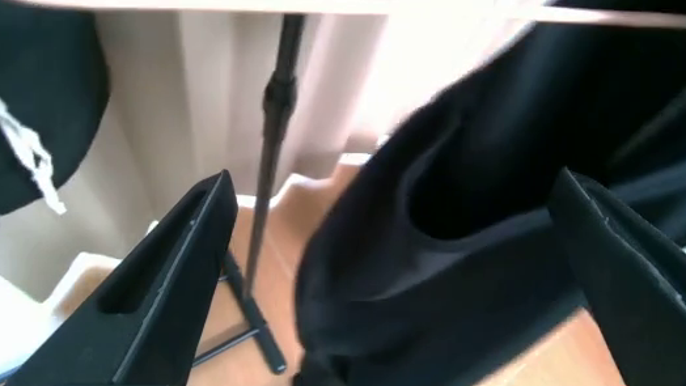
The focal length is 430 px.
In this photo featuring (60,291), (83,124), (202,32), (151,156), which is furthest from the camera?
(60,291)

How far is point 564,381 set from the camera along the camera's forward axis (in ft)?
3.907

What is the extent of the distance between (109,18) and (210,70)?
0.555 feet

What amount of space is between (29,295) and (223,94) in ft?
2.315

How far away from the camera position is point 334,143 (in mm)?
1050

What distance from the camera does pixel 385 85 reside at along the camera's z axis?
3.221 ft

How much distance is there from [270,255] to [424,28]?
0.724 metres

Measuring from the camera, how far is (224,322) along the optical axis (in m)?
1.086

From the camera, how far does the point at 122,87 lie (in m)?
0.647

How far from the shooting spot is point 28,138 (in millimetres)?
309

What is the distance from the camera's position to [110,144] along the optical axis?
749 millimetres

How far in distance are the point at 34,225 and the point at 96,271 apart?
0.271m

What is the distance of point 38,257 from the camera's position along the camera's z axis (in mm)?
903

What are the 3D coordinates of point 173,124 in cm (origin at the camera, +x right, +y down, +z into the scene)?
(-30.0, -12.1, 76.4)

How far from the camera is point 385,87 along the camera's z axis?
0.987 metres

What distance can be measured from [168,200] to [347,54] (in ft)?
1.691

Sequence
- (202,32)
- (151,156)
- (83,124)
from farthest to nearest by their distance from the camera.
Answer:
(151,156)
(202,32)
(83,124)

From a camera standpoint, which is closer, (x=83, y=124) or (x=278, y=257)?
(x=83, y=124)

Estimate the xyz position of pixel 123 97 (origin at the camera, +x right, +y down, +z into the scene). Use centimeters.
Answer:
(-33.6, -14.7, 66.5)

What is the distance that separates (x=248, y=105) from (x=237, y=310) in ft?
1.855

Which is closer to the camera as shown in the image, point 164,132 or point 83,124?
point 83,124

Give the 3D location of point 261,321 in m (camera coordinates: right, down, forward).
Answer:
(-0.209, 0.330, 1.086)

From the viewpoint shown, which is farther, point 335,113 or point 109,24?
point 335,113
